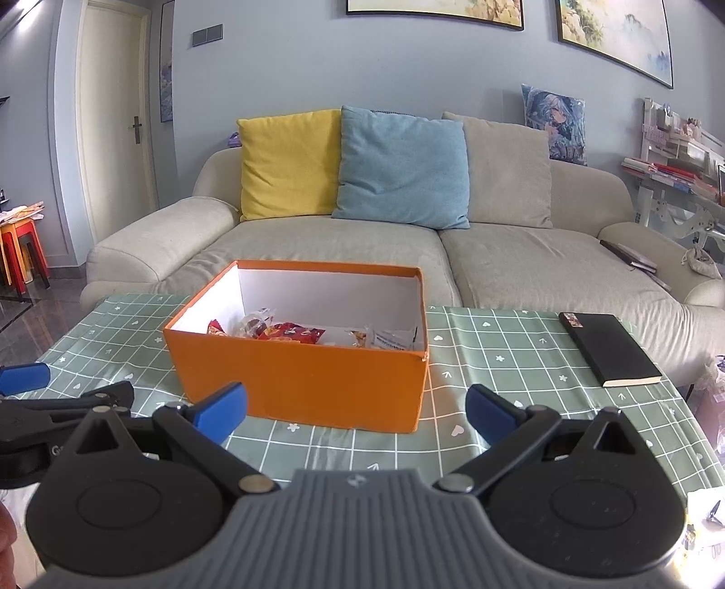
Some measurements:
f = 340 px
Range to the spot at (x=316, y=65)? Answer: 46.1 inches
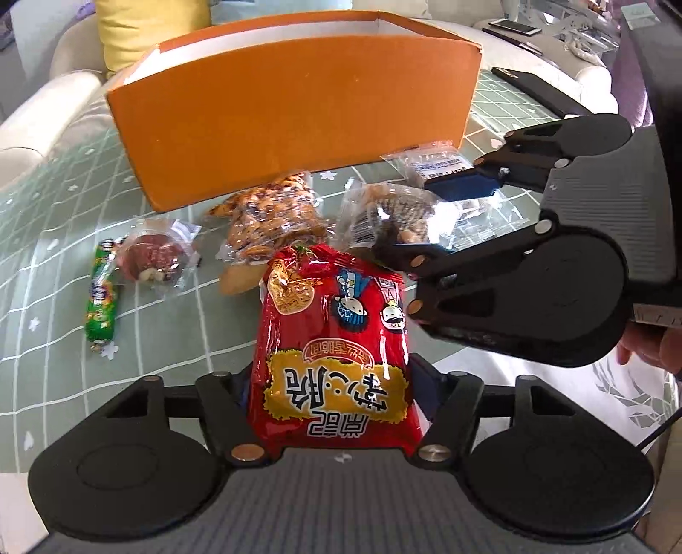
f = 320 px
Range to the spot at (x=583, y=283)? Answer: 2.9 inches
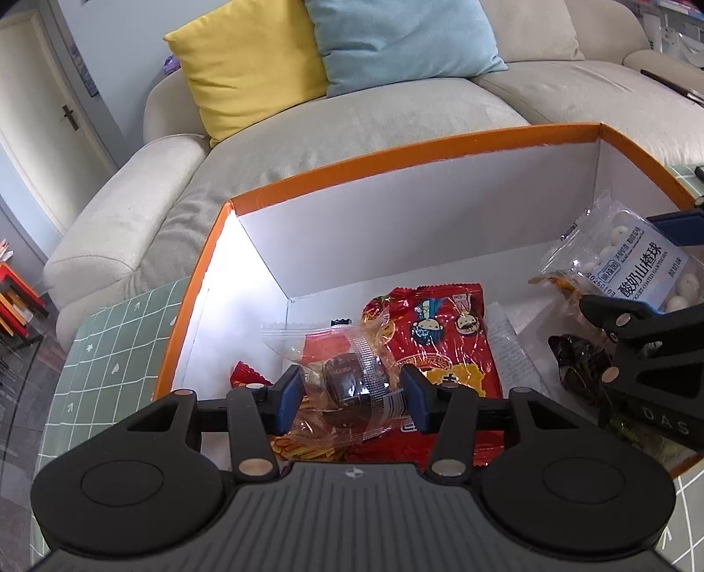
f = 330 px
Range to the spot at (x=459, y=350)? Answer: 6.7 inches
